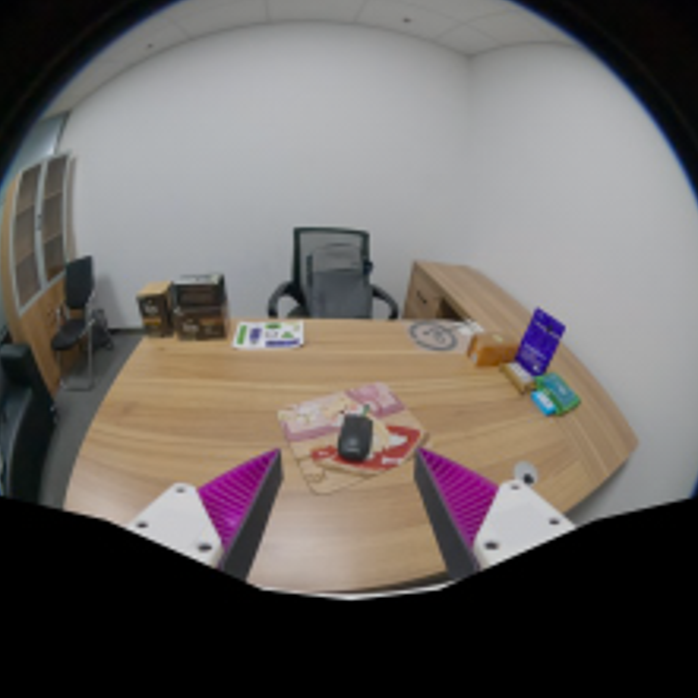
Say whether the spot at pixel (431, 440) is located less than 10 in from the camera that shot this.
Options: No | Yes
No
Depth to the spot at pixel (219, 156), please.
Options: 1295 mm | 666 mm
1295 mm
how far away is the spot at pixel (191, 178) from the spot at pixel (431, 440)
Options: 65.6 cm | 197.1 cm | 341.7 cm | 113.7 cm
197.1 cm
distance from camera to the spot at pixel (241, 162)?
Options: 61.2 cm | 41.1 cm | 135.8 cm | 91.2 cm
135.8 cm
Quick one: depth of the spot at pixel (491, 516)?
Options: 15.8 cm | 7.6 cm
7.6 cm
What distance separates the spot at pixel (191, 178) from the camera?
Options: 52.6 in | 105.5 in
52.6 in
